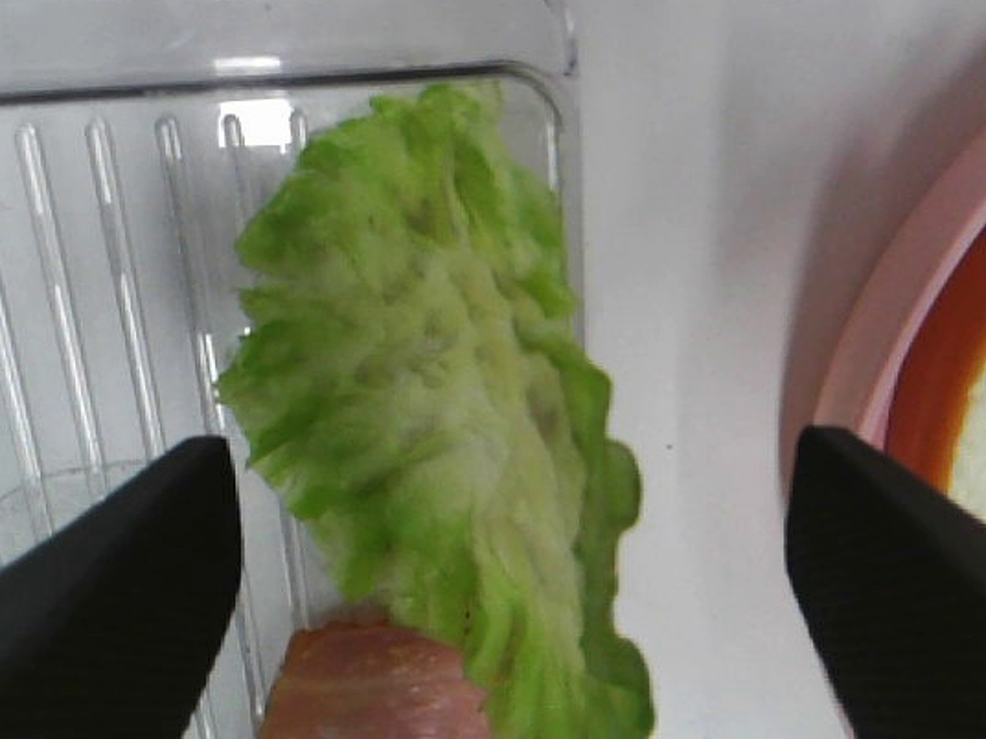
Q: does the tool need to go right to center on the lettuce leaf at pixel (422, 390)
A: no
Q: Tool tip moves 2 cm along its heading. Still short of the lettuce leaf at pixel (422, 390) afterwards?
A: yes
